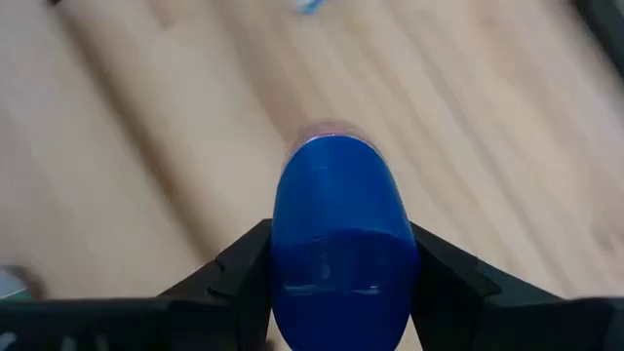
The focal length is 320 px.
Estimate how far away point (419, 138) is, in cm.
29.0
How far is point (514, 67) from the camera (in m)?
0.284
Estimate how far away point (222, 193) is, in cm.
30.1
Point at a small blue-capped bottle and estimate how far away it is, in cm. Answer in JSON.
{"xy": [345, 263], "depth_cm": 8.0}
